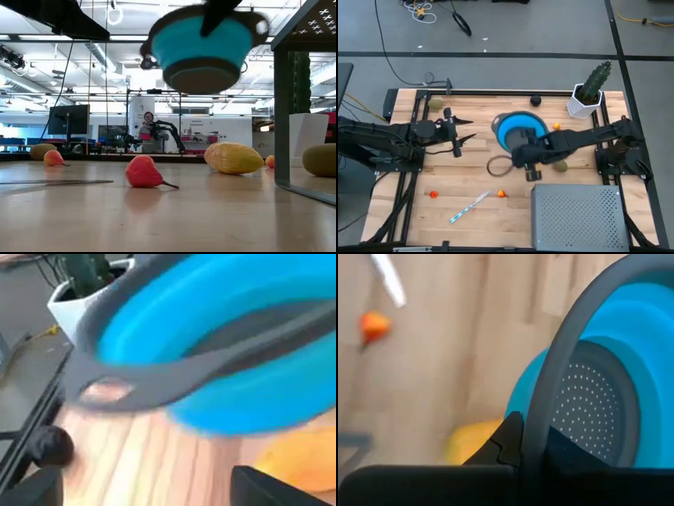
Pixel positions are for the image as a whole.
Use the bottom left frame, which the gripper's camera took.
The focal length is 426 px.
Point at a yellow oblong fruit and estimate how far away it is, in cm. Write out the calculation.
Position in the image: (327, 458)
Opposite edges: (318, 426), (330, 490)
Span in pixels = √((330 − 318)² + (490 − 426)²) = 65 px
True span ≈ 5.6 cm
Depth = focal length × true span ÷ span in pixels = 426 × 5.6 ÷ 65 = 36.7 cm
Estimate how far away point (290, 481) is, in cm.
36.3
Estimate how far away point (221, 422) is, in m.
0.214
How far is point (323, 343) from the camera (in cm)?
17.8
